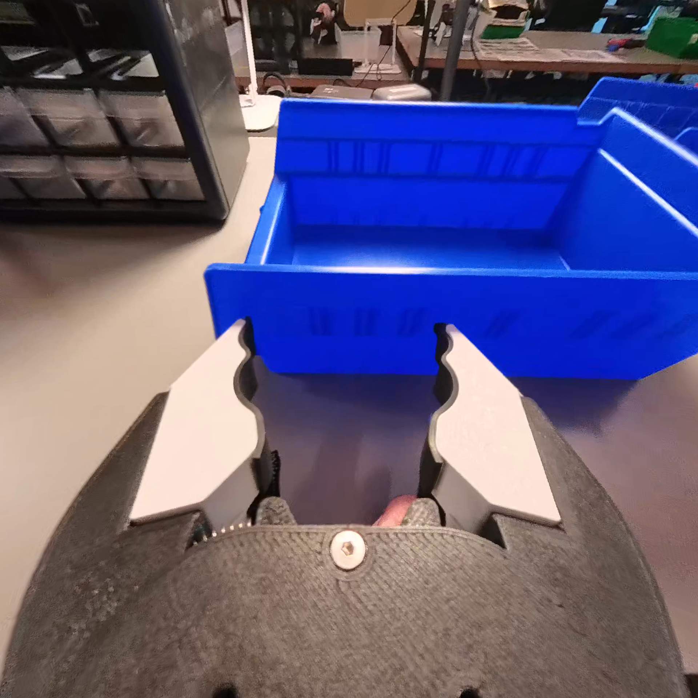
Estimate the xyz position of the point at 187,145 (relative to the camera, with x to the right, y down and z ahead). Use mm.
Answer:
(-135, -171, 246)

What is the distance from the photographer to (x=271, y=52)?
1.50m

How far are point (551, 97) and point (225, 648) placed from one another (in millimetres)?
2232

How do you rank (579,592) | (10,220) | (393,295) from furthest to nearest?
(10,220) > (393,295) > (579,592)

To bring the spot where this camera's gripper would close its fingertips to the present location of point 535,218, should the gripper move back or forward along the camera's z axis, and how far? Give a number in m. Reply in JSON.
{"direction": "forward", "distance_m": 0.149}

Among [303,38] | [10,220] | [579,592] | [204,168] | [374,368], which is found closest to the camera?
[579,592]

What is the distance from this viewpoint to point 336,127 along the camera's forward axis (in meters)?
0.24

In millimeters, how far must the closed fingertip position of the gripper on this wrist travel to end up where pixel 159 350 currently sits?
152

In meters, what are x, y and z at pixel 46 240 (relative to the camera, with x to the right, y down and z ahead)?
(-0.298, -0.107, 0.288)

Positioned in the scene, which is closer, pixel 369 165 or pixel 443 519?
pixel 443 519

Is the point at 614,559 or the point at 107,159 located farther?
the point at 107,159

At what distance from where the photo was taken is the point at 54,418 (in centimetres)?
18.3

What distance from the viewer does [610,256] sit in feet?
0.77

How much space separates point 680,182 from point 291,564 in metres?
0.31

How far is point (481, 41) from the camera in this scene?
150.1 centimetres

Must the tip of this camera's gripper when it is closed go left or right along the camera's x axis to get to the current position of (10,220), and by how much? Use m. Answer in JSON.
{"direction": "left", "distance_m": 0.346}

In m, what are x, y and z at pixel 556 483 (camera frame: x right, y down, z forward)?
(0.047, 0.030, 0.066)

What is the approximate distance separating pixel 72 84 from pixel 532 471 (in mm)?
374

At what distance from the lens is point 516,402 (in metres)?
0.09

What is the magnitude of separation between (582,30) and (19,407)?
455.8 centimetres

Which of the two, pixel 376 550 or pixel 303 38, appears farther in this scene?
pixel 303 38

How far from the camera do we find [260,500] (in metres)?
0.13

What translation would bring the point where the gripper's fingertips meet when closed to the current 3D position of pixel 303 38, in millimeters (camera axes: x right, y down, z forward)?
(-231, -1557, 1328)

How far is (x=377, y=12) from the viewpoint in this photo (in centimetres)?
128.3

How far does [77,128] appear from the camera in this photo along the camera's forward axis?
0.25 m

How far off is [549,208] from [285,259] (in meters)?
0.27

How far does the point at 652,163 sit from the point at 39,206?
53.0 centimetres
